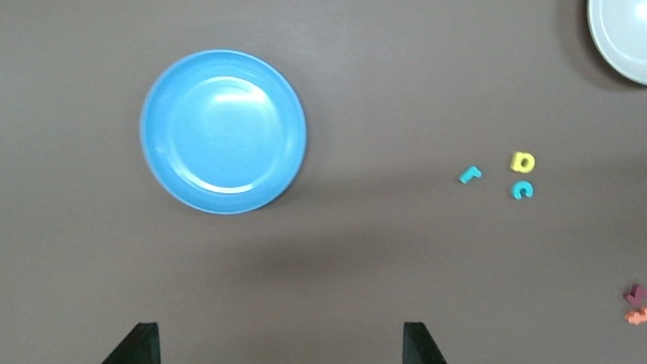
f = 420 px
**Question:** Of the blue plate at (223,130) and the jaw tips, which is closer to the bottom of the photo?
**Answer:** the jaw tips

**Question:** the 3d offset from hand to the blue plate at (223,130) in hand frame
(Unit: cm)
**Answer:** 9.6 left, 8.7 up and 36.1 forward

